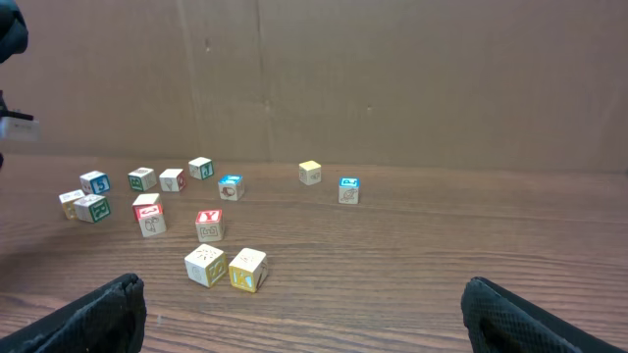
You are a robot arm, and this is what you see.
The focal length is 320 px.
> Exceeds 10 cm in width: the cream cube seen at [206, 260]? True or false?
False
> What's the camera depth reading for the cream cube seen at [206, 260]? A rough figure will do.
~34 cm
